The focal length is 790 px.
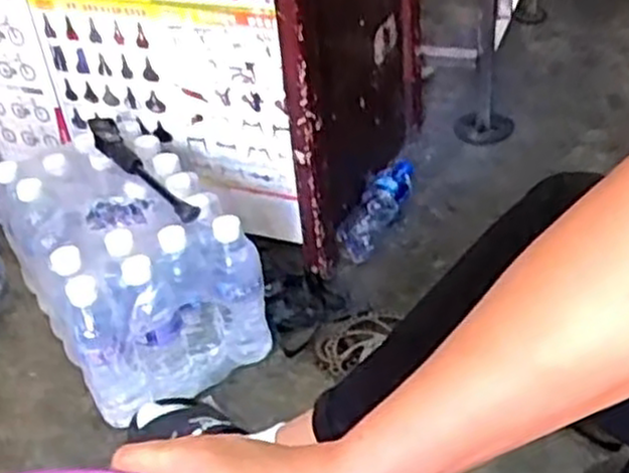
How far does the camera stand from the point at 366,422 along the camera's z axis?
398 mm

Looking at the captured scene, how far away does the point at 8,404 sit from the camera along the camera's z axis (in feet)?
3.309

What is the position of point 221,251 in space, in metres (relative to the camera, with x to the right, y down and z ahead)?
(-0.113, 0.018, 0.964)

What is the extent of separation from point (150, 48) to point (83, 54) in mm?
111

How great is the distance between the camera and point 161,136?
45.85 inches

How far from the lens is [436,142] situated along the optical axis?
57.74 inches

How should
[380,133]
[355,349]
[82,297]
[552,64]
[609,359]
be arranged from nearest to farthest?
1. [609,359]
2. [82,297]
3. [355,349]
4. [380,133]
5. [552,64]

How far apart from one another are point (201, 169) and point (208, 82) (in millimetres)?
152

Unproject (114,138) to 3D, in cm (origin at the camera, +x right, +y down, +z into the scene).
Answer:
(-27.5, -13.5, 108.7)

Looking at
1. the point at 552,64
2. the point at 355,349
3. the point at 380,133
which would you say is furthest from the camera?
the point at 552,64

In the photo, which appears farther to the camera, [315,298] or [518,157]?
[518,157]

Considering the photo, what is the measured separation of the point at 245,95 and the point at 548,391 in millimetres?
781

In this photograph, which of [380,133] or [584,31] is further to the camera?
[584,31]

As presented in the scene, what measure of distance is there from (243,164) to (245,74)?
0.153 meters

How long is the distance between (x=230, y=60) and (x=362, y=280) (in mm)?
363

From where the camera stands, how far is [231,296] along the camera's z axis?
0.965 m

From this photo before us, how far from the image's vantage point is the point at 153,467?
42.3cm

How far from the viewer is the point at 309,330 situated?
107.9 centimetres

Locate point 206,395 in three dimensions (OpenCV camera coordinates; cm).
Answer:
(-13.8, 20.4, 101.7)

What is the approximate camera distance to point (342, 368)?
3.338 feet

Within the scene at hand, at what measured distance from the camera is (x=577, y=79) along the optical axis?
159.6cm

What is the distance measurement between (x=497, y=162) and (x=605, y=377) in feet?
3.408
